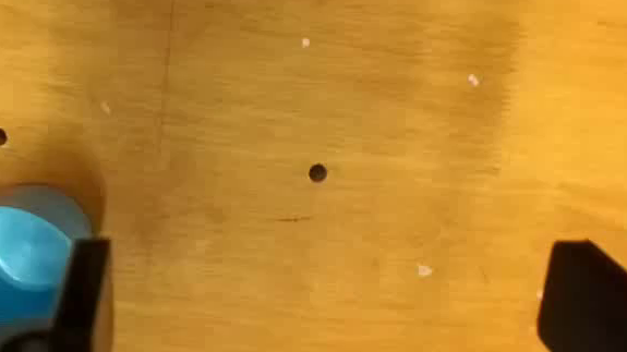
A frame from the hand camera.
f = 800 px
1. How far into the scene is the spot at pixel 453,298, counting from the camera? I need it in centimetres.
43.3 centimetres
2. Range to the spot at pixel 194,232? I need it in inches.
16.1 inches
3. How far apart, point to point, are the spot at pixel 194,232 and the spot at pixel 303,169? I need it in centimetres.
6.5 centimetres
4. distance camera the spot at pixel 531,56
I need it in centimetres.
41.1 centimetres
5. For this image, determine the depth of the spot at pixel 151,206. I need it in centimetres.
40.3 centimetres
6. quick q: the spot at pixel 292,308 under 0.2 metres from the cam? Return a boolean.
false
